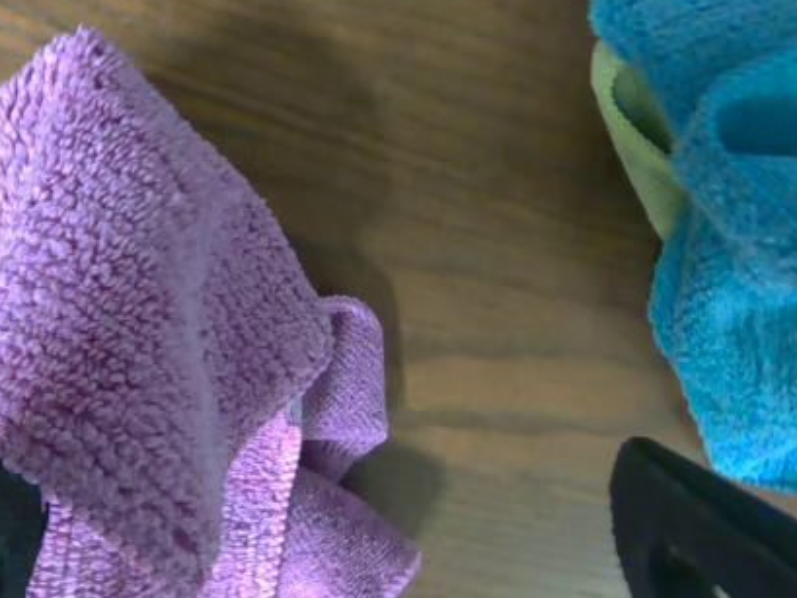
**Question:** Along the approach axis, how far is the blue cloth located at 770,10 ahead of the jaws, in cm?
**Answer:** 10.0

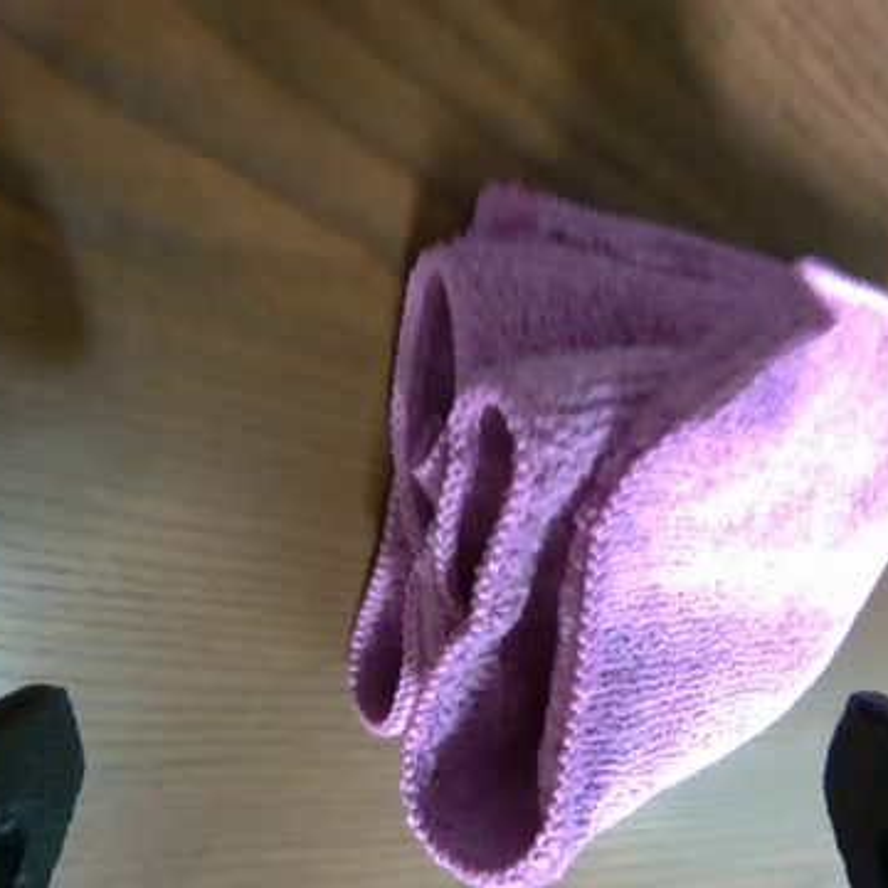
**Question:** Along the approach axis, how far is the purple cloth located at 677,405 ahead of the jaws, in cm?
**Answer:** 4.3

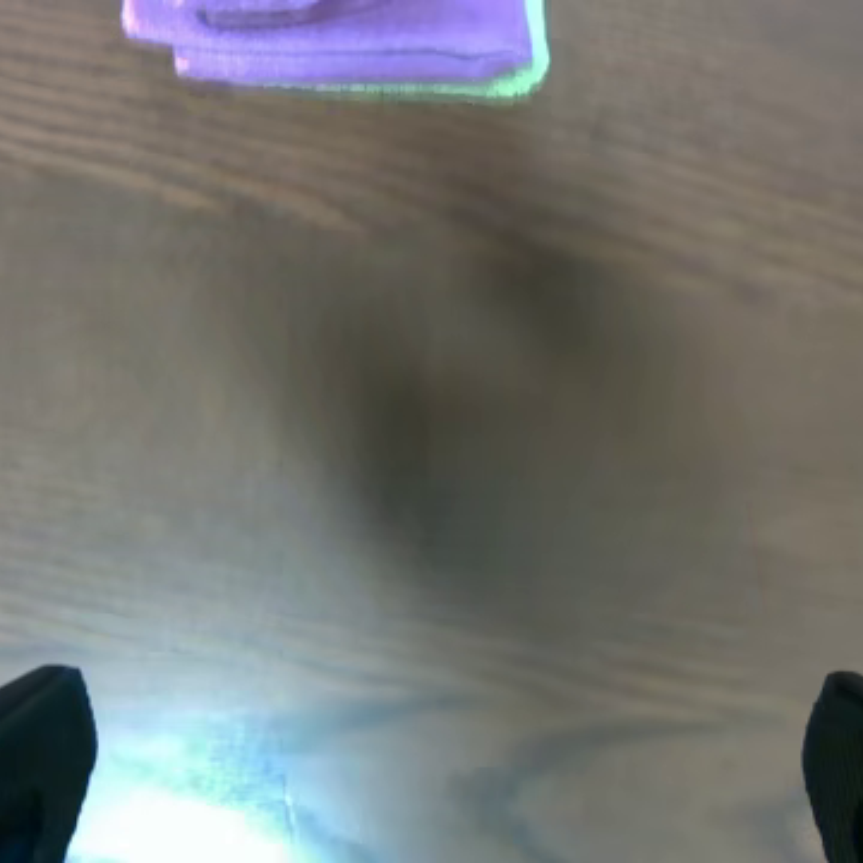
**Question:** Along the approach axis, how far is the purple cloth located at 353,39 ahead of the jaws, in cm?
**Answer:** 27.4

